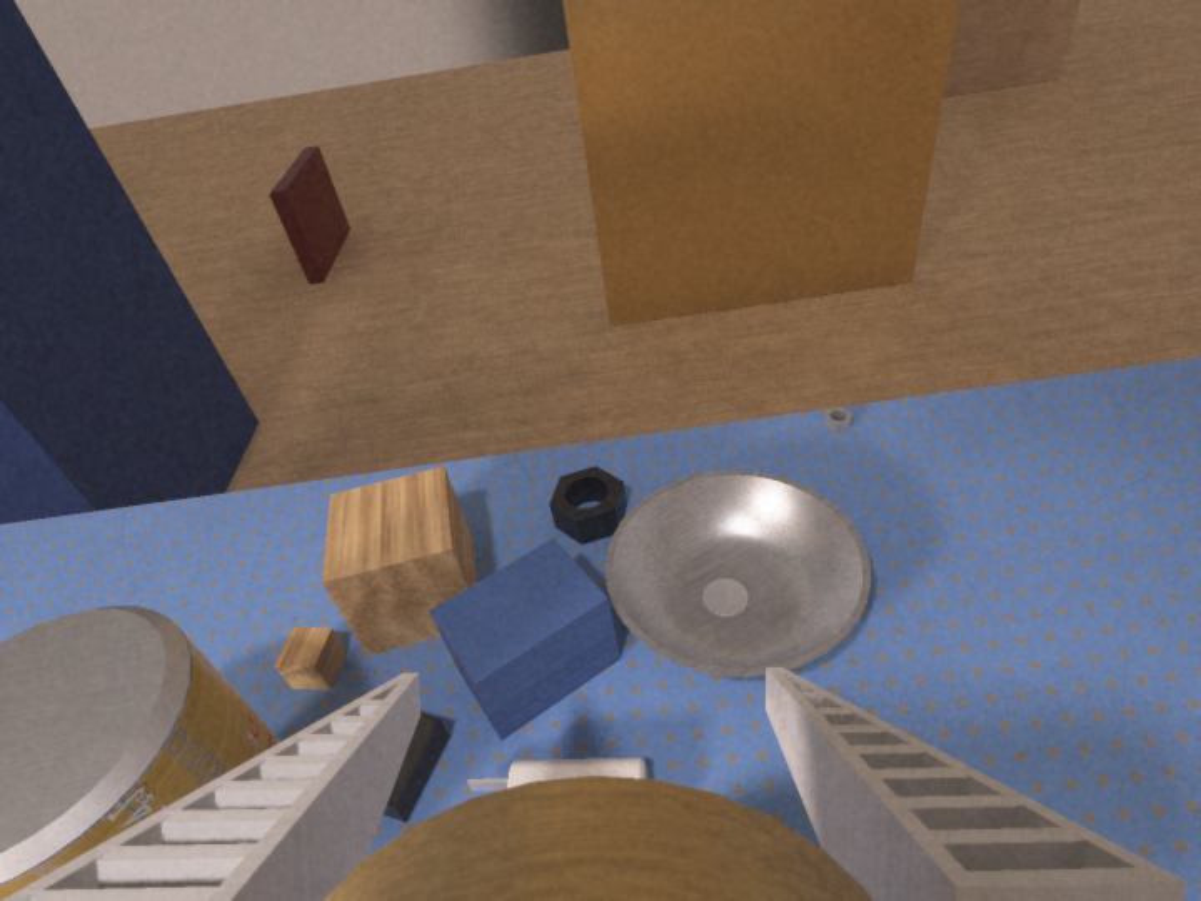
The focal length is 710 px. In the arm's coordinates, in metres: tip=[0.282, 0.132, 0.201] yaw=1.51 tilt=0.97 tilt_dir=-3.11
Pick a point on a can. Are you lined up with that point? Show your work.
Can: pixel (107, 733)
Going straight down, the gripper lands at: (643, 879)
Gap right in the image ~ -0.115 m
Gap up in the image ~ 0.003 m
Image right, in the arm's axes = (cos(yaw), sin(yaw)) = (cos(1.51), sin(1.51)) = (0.061, 0.998)
Image up, in the arm's axes = (-sin(yaw), cos(yaw)) = (-0.998, 0.061)
Move = gap right * image right + gap up * image up = -0.115 * (0.061, 0.998) + 0.003 * (-0.998, 0.061) = (-0.010, -0.115) m
New position = tip + move = (0.282, 0.132) + (-0.010, -0.115) = (0.272, 0.017) m
Distance to move = sqrt((-0.010)**2 + (-0.115)**2) = 0.115 m
Lined up (within 0.02 m)? 0.115 >= 0.02, so no
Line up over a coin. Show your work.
Coin: pixel (724, 598)
Going straight down, the gripper lands at: (643, 879)
Gap right in the image ~ 0.041 m
Gap up in the image ~ 0.101 m
Image right, in the arm's axes = (cos(yaw), sin(yaw)) = (cos(1.51), sin(1.51)) = (0.061, 0.998)
Image up, in the arm's axes = (-sin(yaw), cos(yaw)) = (-0.998, 0.061)
Move = gap right * image right + gap up * image up = 0.041 * (0.061, 0.998) + 0.101 * (-0.998, 0.061) = (-0.098, 0.047) m
New position = tip + move = (0.282, 0.132) + (-0.098, 0.047) = (0.184, 0.179) m
Distance to move = sqrt((-0.098)**2 + 0.047**2) = 0.109 m
Lined up to begin with (within 0.02 m)? 0.109 >= 0.02, so no
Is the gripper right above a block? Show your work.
Block: pixel (527, 636)
Going straight down, the gripper lands at: (643, 879)
Gap right in the image ~ -0.033 m
Gap up in the image ~ 0.067 m
Image right, in the arm's axes = (cos(yaw), sin(yaw)) = (cos(1.51), sin(1.51)) = (0.061, 0.998)
Image up, in the arm's axes = (-sin(yaw), cos(yaw)) = (-0.998, 0.061)
Move = gap right * image right + gap up * image up = -0.033 * (0.061, 0.998) + 0.067 * (-0.998, 0.061) = (-0.069, -0.029) m
New position = tip + move = (0.282, 0.132) + (-0.069, -0.029) = (0.213, 0.103) m
Distance to move = sqrt((-0.069)**2 + (-0.029)**2) = 0.075 m
Lined up (within 0.02 m)? 0.075 >= 0.02, so no
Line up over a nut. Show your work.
Nut: pixel (584, 493)
Going straight down, the gripper lands at: (643, 879)
Gap right in the image ~ -0.017 m
Gap up in the image ~ 0.171 m
Image right, in the arm's axes = (cos(yaw), sin(yaw)) = (cos(1.51), sin(1.51)) = (0.061, 0.998)
Image up, in the arm's axes = (-sin(yaw), cos(yaw)) = (-0.998, 0.061)
Move = gap right * image right + gap up * image up = -0.017 * (0.061, 0.998) + 0.171 * (-0.998, 0.061) = (-0.172, -0.007) m
New position = tip + move = (0.282, 0.132) + (-0.172, -0.007) = (0.110, 0.125) m
Distance to move = sqrt((-0.172)**2 + (-0.007)**2) = 0.172 m
Lined up to begin with (within 0.02 m)? 0.172 >= 0.02, so no
